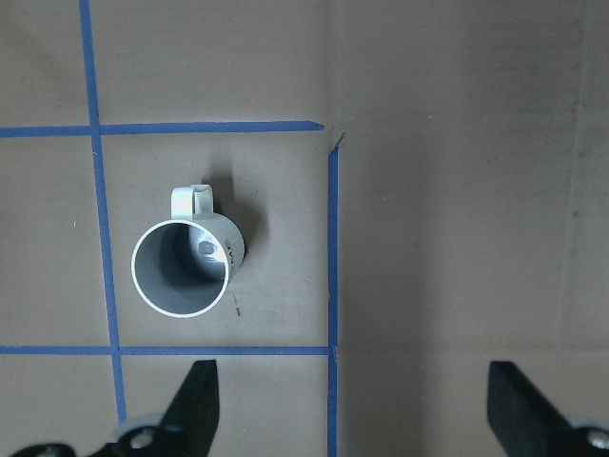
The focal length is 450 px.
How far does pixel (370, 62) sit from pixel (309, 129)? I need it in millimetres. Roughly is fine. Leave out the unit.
85

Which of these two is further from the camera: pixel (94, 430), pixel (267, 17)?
pixel (94, 430)

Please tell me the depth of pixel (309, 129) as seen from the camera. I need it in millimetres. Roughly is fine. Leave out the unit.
436

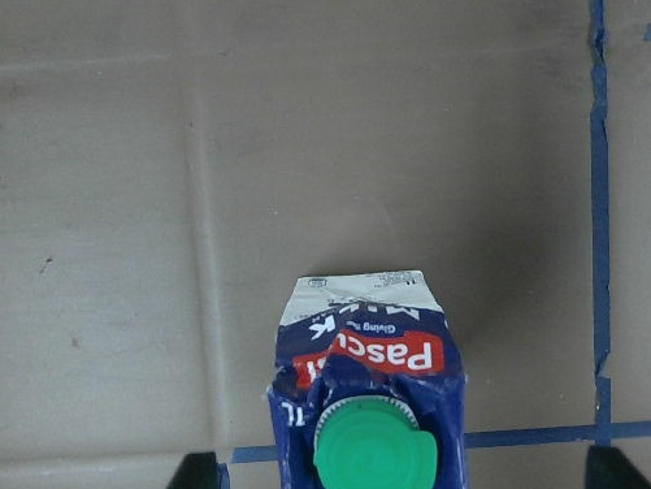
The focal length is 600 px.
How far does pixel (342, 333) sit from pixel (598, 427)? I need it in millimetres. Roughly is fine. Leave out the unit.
241

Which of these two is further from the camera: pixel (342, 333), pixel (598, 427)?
pixel (598, 427)

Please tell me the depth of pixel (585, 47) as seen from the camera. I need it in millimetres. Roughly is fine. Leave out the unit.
335

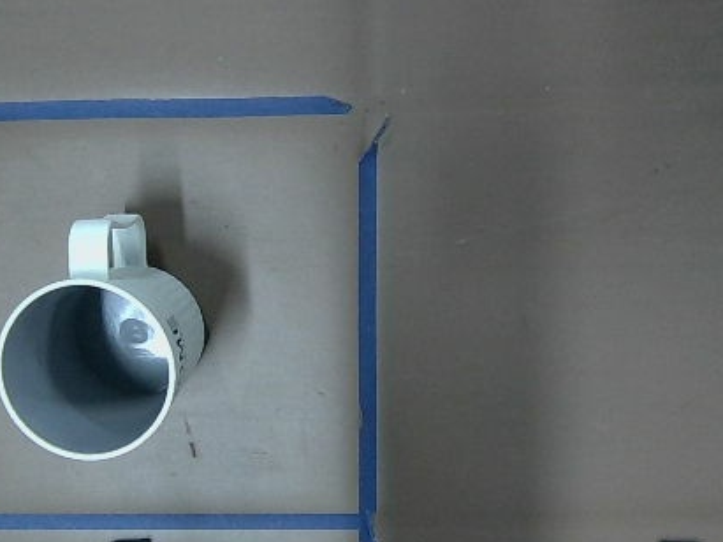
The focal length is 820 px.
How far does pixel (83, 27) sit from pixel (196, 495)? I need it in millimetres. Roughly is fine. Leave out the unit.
266

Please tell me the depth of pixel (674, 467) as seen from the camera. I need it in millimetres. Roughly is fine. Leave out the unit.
469

